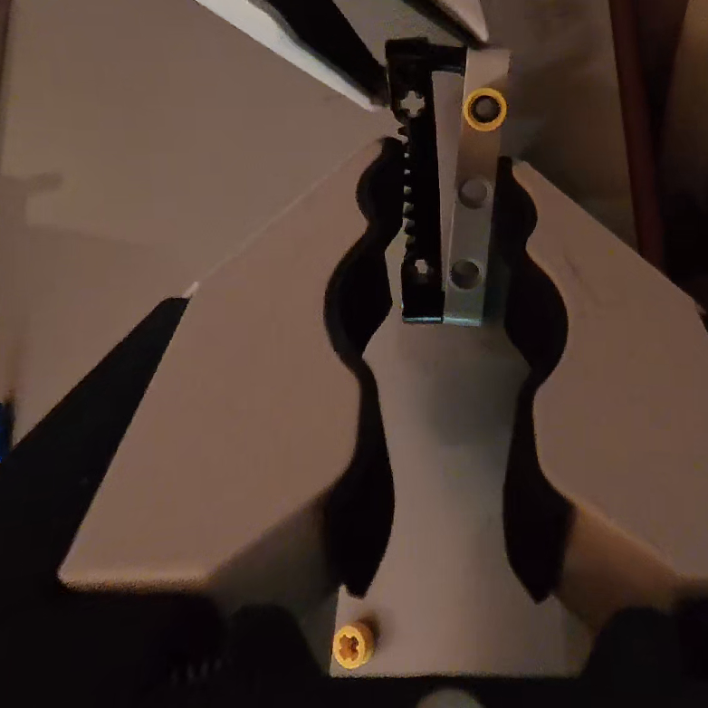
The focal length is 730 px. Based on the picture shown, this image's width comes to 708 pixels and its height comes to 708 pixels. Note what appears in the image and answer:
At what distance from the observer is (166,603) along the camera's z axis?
7.0 centimetres

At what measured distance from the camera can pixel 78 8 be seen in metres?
0.235

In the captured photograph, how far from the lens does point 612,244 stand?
10.2 centimetres

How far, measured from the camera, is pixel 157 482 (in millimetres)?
79

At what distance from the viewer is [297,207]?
11.6cm

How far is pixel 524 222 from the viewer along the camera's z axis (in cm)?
11.8

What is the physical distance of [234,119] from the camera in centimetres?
19.4

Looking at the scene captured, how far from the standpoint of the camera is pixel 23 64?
0.811 ft

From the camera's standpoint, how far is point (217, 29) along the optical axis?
20.1cm
